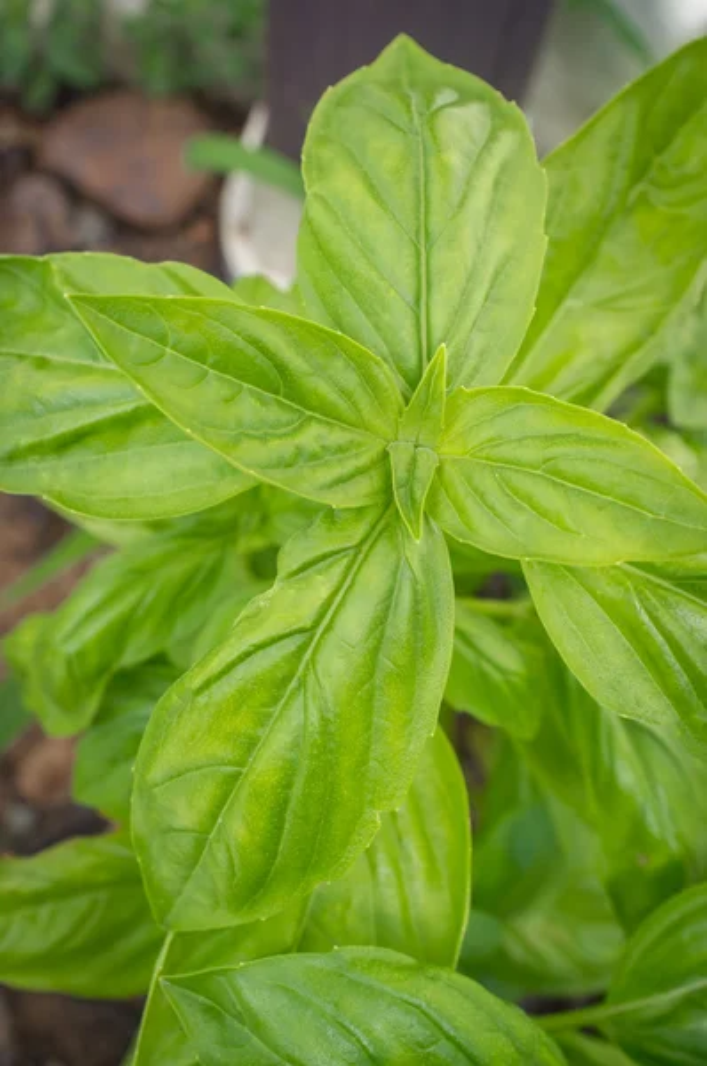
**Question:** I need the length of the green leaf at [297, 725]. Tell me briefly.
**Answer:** Roughly 7.8 cm.

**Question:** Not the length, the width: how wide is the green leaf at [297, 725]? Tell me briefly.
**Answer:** About 4.0 cm across.

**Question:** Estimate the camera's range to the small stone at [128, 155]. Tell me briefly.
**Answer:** Roughly 57.2 cm from the viewpoint.

